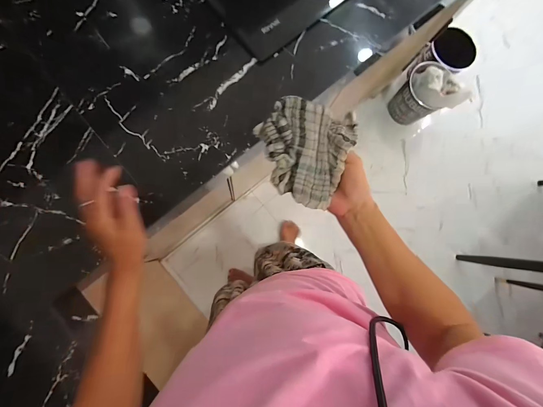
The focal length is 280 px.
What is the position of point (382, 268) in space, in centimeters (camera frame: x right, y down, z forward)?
(14.7, 8.6, 36.7)

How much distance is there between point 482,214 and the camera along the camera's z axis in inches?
56.30

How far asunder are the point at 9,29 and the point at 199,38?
0.326 metres

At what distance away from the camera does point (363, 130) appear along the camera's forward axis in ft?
4.660

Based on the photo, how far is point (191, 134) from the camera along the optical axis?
493 mm

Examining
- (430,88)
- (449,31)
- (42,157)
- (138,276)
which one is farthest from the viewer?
(449,31)

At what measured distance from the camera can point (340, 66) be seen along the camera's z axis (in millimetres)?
543

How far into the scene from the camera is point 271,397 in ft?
0.635

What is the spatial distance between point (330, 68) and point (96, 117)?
1.438 feet

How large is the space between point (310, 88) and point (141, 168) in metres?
0.343

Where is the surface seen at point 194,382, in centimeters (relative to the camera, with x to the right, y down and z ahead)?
(-6.8, 15.7, 24.2)

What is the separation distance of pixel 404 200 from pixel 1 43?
148.4 centimetres

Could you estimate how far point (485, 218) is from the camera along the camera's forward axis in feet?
4.698

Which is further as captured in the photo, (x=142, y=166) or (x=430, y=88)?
(x=430, y=88)

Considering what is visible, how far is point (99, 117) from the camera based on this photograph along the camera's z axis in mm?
479

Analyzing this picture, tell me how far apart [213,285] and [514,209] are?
157.8cm

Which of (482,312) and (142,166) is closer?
(142,166)

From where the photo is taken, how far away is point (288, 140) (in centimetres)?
40.1

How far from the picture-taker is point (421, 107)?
1.233 meters

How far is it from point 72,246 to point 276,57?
1.724ft

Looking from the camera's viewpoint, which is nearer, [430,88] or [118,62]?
[118,62]

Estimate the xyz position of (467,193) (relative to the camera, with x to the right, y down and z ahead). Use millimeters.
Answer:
(1005, -51, 1410)

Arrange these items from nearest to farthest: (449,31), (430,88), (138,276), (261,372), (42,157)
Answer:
(261,372) → (138,276) → (42,157) → (430,88) → (449,31)
